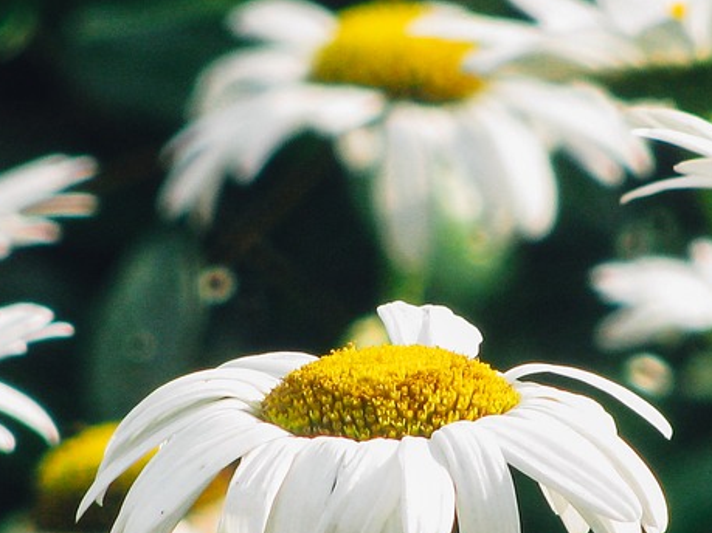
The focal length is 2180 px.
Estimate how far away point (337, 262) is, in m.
0.430
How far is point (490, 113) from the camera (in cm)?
35.4
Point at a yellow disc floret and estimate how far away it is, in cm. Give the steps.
Pixel: (387, 392)
Opposite edges: (259, 405), (517, 391)
Size in the image = √((517 − 259)² + (405 − 391)²) = 258 px
Physical size ≈ 2.6 cm
Distance = focal length × physical size ÷ size in the image = 2180 × 2.6 ÷ 258 = 22.0 cm
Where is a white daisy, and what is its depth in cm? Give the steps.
Pixel: (376, 468)
Opposite edges: (95, 484), (670, 433)
Size in the image = √((670 − 95)² + (484 − 433)²) = 577 px
Physical size ≈ 5.7 cm
Distance = focal length × physical size ÷ size in the image = 2180 × 5.7 ÷ 577 = 21.5 cm
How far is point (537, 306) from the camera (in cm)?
42.7
